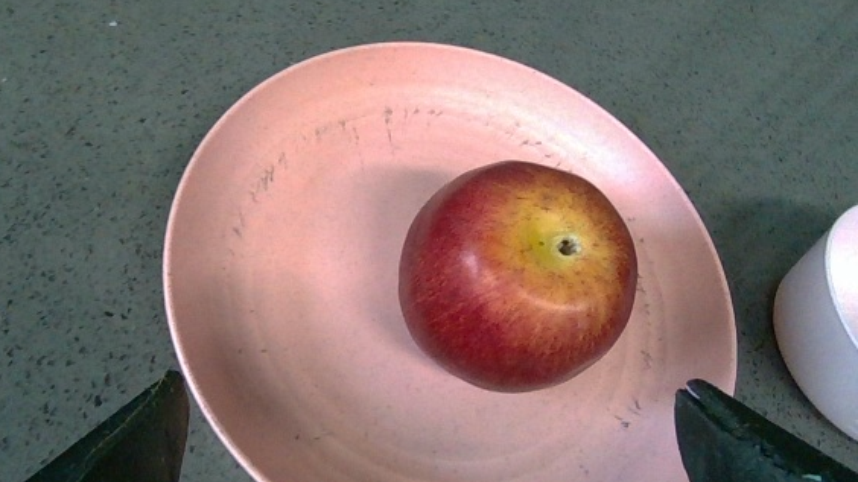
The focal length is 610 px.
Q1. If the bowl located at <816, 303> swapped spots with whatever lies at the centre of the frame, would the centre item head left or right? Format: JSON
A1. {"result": "right"}

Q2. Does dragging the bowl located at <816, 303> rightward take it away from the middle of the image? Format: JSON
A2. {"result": "yes"}

